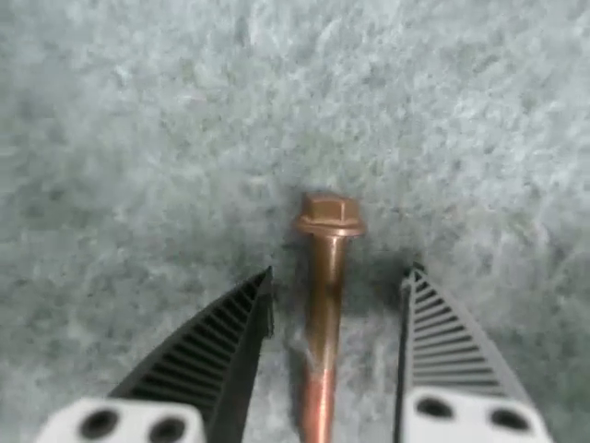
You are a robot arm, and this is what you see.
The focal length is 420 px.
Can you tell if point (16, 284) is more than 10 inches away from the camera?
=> Nope
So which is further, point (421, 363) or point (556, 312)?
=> point (556, 312)
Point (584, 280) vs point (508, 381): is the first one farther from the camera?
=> Yep
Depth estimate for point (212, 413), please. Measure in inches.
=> 3.1
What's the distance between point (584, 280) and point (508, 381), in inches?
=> 2.4
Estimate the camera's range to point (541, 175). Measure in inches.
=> 4.7
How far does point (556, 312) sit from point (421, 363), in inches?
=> 2.4
